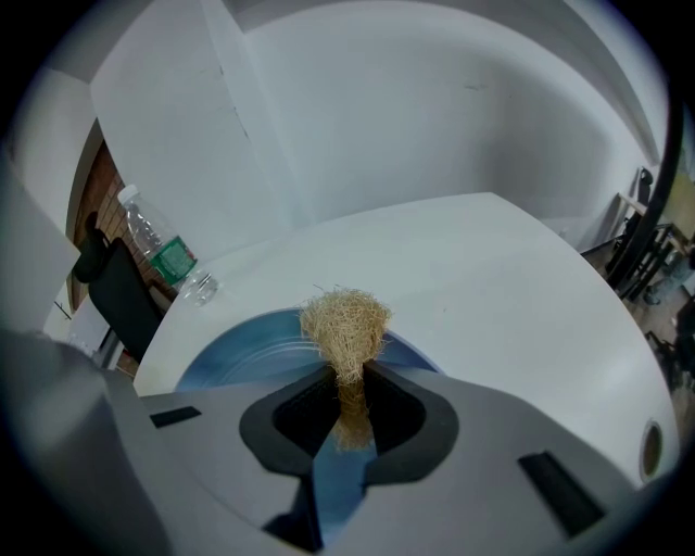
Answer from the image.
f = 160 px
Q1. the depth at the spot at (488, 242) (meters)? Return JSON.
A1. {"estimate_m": 0.164}

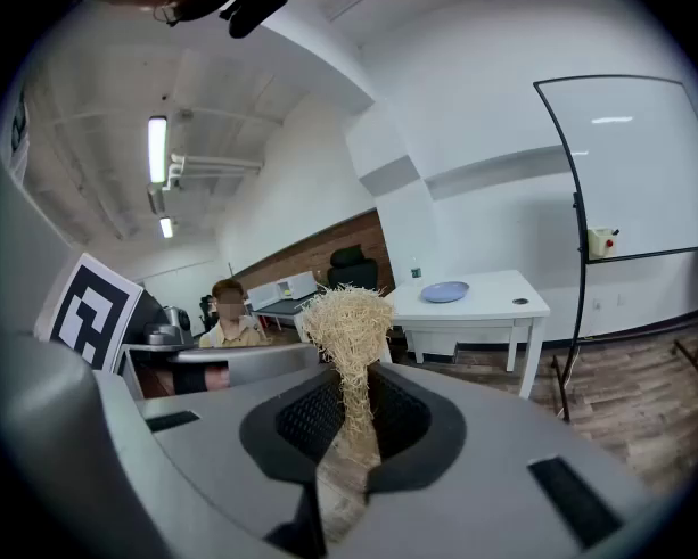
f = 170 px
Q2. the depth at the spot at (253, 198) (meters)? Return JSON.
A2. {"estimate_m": 2.537}

